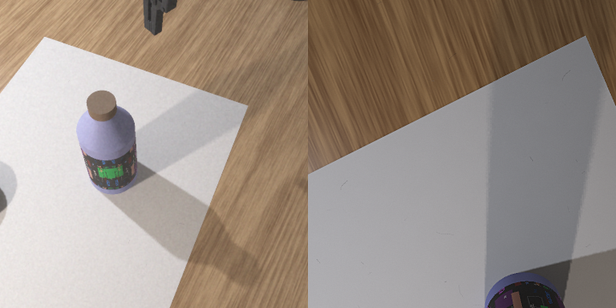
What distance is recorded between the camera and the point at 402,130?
11.97 inches

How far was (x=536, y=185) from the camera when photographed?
1.015ft

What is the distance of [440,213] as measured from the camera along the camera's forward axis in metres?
0.32

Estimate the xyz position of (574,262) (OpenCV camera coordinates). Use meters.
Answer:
(0.093, 0.090, 0.320)

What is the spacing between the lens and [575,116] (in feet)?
0.98

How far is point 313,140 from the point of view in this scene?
30.7 centimetres

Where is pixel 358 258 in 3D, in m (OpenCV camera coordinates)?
(-0.085, 0.086, 0.324)

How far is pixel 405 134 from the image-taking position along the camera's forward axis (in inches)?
11.99

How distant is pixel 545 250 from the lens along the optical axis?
12.55 inches

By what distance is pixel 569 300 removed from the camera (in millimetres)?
326

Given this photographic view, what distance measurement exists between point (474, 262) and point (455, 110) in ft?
0.41

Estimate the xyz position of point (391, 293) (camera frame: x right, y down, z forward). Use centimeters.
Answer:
(-5.9, 11.7, 32.9)

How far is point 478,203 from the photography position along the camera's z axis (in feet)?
1.03
